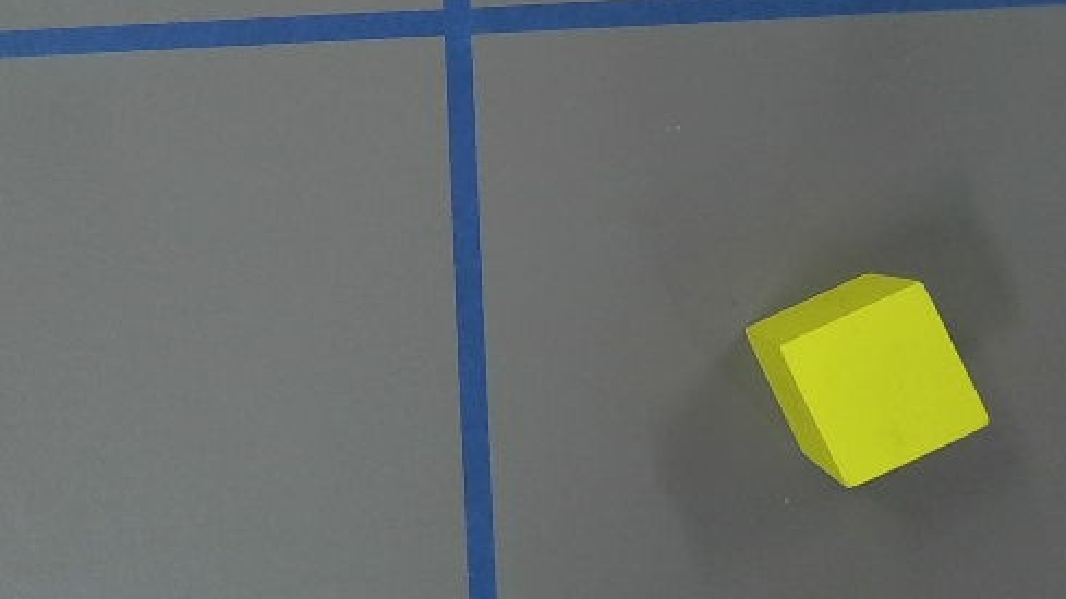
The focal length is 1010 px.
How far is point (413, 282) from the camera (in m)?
0.369
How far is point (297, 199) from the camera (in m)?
0.372
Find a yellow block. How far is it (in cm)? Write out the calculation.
Position in the image: (864, 369)
Opposite edges: (829, 293), (908, 460)
Size in the image = √((908 − 829)² + (460 − 293)²) = 185 px
Physical size ≈ 6.0 cm
Depth = focal length × physical size ÷ size in the image = 1010 × 6.0 ÷ 185 = 32.8 cm
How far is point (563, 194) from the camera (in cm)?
36.9
